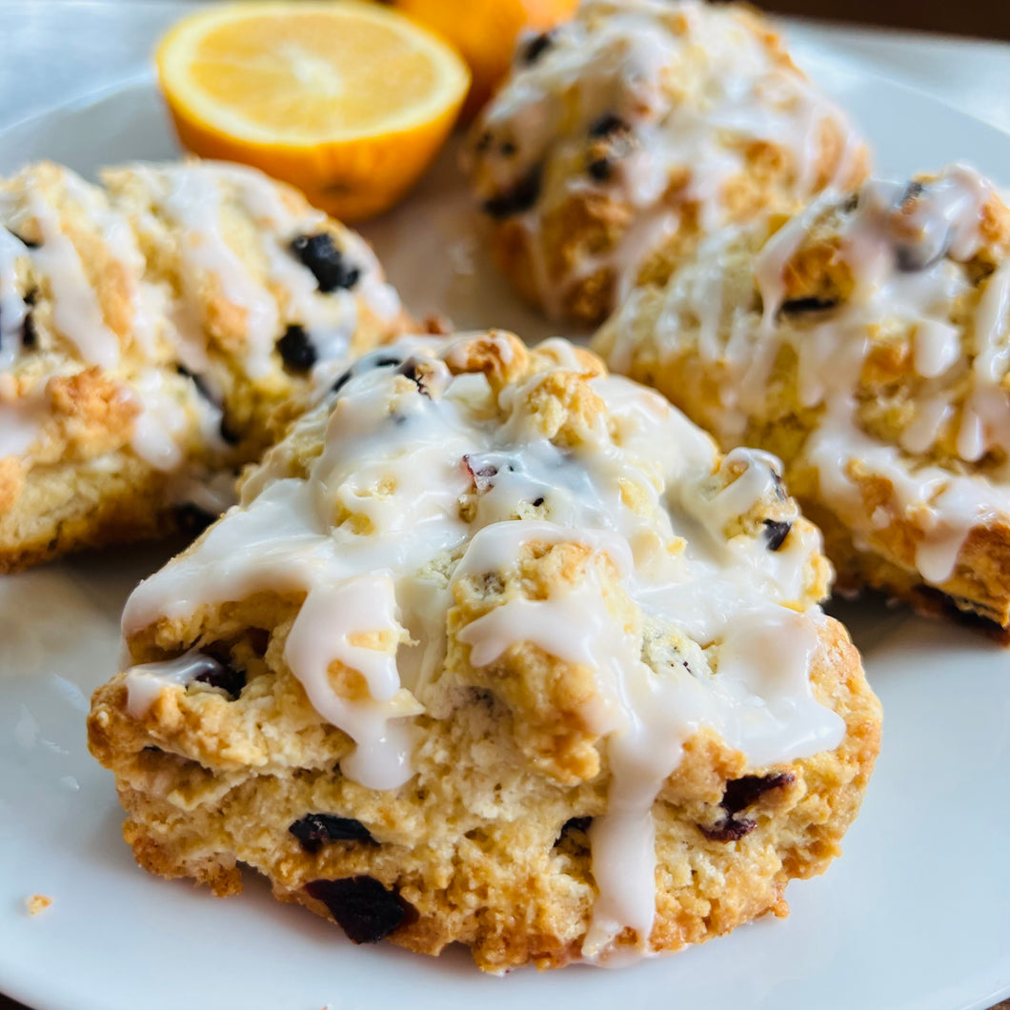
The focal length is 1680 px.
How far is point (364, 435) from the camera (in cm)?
20.5
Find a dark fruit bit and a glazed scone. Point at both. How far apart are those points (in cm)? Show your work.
Dark fruit bit: at (360, 907), depth ≈ 18.7 cm
Glazed scone: at (494, 672), depth ≈ 18.1 cm
Gap in the image plane ≈ 3.1 cm
Depth gap = 18.7 − 18.1 = 0.6 cm
Total distance = √(gap in the image plane² + depth gap²) = √(3.1² + 0.6²) = 3.2 cm
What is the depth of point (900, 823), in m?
0.204
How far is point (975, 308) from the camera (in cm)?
22.7
